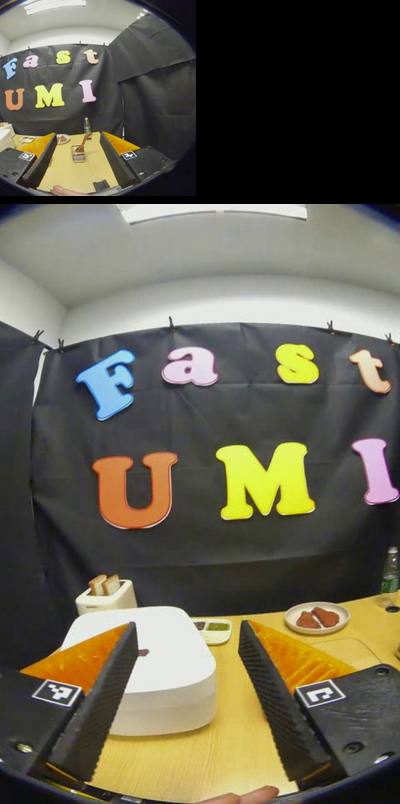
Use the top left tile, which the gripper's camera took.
Q1. Compared with the holder located at x=78, y=157, is the surface at x=140, y=115 farther from the camera? Yes or no?
A1. Yes.

Q2. The surface at x=58, y=46 is how far from the camera in centimeters? Number only.
A2. 104.6

Q3. Which one is deeper in the image, the surface at x=25, y=100 or the surface at x=75, y=70?
A3. surface at x=75, y=70

